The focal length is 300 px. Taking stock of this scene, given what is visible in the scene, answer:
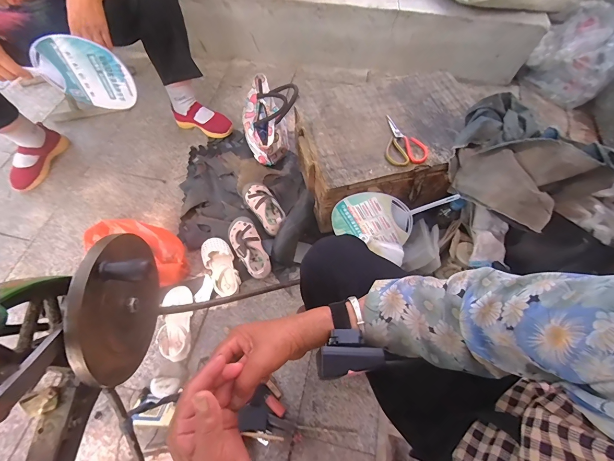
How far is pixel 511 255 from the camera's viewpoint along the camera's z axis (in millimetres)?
780

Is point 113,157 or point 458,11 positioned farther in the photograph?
point 113,157

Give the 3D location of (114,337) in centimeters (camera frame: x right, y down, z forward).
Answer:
(-20.6, 11.4, 31.6)

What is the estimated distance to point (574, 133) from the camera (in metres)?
0.952

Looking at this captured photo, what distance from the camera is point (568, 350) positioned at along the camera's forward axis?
0.228m

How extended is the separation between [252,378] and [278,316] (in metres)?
0.488

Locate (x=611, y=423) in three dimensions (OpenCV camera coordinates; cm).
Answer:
(21.3, 13.5, 20.7)

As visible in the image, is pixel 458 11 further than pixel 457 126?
Yes

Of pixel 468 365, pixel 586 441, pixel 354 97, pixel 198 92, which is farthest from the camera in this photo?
pixel 198 92

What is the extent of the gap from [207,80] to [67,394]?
3.896 ft

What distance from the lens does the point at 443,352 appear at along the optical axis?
0.326 meters

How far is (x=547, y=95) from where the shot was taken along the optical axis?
0.979 metres

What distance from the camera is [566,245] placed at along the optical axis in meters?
0.679

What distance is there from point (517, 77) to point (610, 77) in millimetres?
255

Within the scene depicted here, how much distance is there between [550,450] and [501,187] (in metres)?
0.520

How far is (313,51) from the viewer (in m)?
1.118

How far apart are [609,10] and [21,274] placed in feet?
5.718

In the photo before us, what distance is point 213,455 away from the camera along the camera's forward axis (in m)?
0.239

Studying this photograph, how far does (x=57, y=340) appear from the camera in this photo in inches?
10.42

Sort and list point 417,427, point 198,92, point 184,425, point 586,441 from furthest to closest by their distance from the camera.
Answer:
point 198,92 > point 417,427 > point 184,425 > point 586,441

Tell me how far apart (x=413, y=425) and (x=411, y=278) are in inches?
8.10

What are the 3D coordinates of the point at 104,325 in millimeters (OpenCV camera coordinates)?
(-205, 96, 298)

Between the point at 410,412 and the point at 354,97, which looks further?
the point at 354,97
